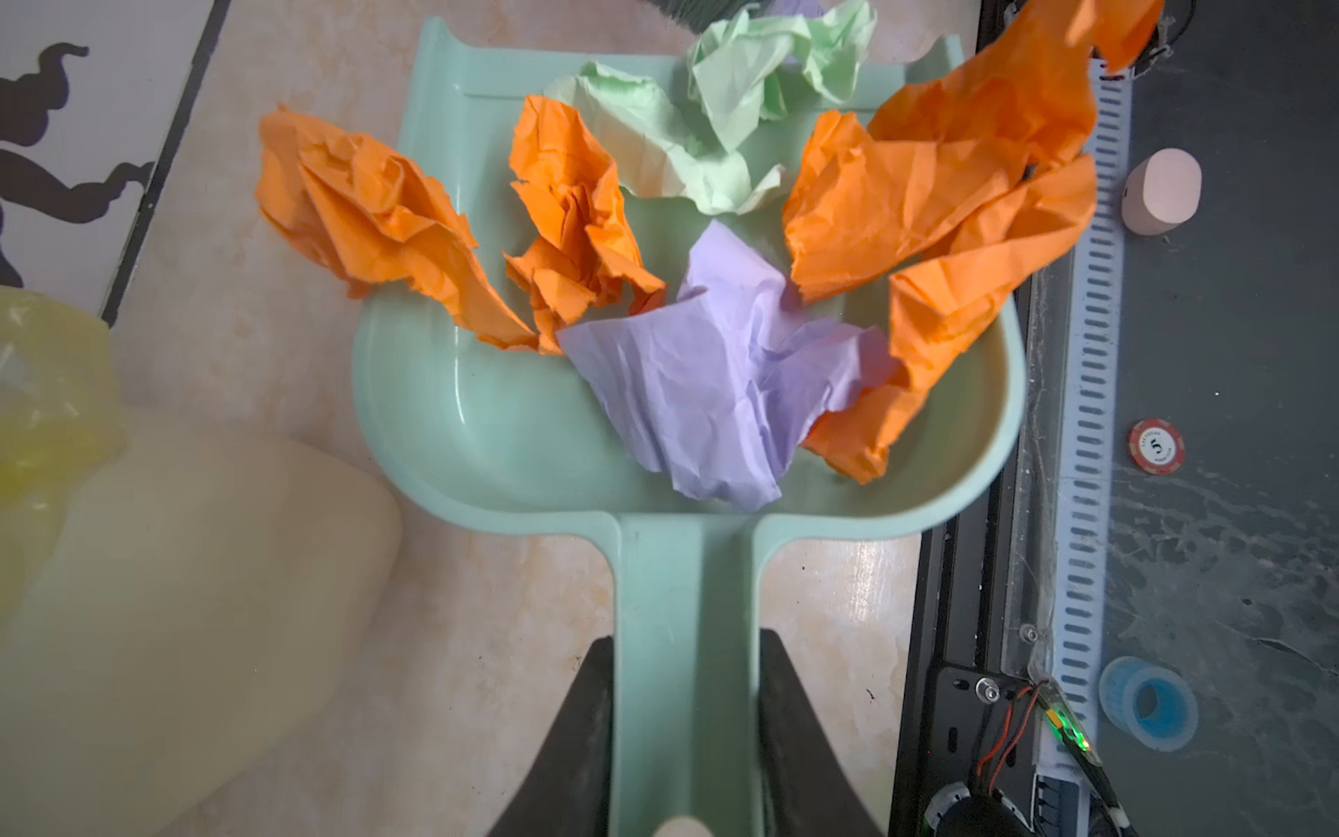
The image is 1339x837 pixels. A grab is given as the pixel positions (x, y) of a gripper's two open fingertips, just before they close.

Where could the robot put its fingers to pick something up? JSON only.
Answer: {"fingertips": [[1129, 753], [1160, 649]]}

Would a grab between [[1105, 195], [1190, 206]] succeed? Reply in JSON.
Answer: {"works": true}

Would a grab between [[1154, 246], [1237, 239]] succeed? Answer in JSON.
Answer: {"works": false, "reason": "finger_hits_object"}

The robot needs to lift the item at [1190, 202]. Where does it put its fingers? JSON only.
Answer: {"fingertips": [[1096, 206], [1202, 199]]}

